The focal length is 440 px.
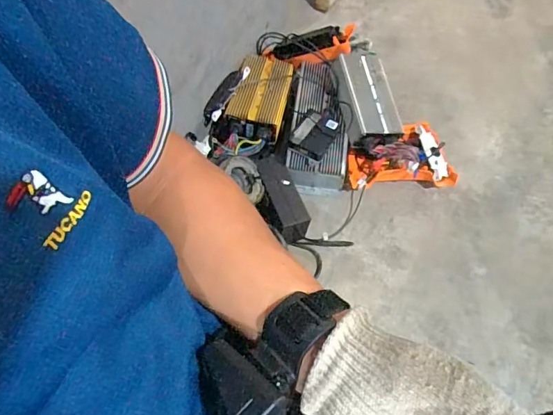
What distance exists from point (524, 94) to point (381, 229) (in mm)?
577

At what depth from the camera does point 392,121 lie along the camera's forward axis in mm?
992

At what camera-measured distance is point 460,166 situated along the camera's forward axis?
1.05m

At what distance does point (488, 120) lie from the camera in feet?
3.62

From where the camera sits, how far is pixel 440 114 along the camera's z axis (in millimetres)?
1136

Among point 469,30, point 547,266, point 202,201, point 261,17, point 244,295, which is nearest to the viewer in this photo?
point 244,295

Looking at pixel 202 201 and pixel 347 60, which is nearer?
pixel 202 201

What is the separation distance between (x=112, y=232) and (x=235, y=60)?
83.9 cm

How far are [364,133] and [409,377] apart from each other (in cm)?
81.9

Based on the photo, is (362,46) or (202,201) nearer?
(202,201)

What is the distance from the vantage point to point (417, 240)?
0.98 m

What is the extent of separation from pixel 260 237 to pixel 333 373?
0.364 ft

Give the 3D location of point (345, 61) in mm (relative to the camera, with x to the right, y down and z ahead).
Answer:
(169, -351, 1035)

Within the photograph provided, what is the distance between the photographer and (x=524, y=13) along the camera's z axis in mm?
1218

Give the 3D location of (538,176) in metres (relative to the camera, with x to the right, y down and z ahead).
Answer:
(0.652, -0.076, 1.019)

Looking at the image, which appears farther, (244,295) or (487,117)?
(487,117)

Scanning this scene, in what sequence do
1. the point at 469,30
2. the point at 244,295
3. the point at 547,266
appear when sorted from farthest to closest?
the point at 469,30 > the point at 547,266 > the point at 244,295

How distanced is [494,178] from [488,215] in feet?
0.34

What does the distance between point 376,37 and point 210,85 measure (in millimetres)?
552

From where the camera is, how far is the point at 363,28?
125.2cm

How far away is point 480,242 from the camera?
0.96 m

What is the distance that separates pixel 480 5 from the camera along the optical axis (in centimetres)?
125.7

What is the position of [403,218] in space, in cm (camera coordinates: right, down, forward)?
(30.3, 2.6, 100.1)
